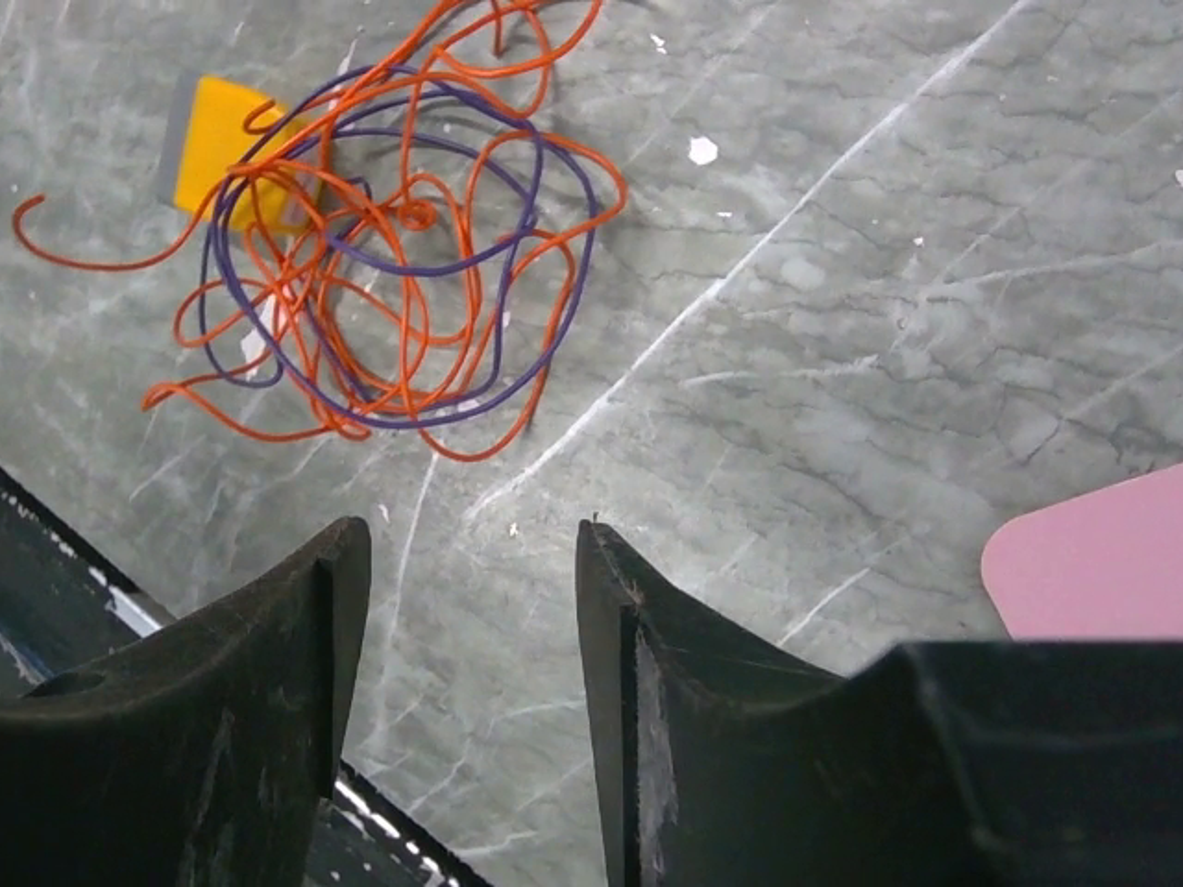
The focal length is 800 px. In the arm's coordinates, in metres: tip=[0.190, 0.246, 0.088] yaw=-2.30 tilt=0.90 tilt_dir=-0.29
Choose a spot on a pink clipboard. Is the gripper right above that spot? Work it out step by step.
Pink clipboard: pixel (1137, 562)
Going straight down, the gripper lands at: (621, 487)
Error right in the image: about 0.114 m
Error up in the image: about -0.007 m
Image right, in the arm's axes = (cos(yaw), sin(yaw)) = (cos(-2.30), sin(-2.30)) = (-0.666, -0.746)
Image up, in the arm's axes = (-sin(yaw), cos(yaw)) = (0.746, -0.666)
Move = error right * image right + error up * image up = 0.114 * (-0.666, -0.746) + (-0.007) * (0.746, -0.666) = (-0.081, -0.080) m
Goal = tip + move = (0.190, 0.246) + (-0.081, -0.080) = (0.109, 0.166) m
Distance to move = sqrt((-0.081)^2 + (-0.080)^2) = 0.114 m
Lined up (within 0.02 m)? 0.114 >= 0.02, so no
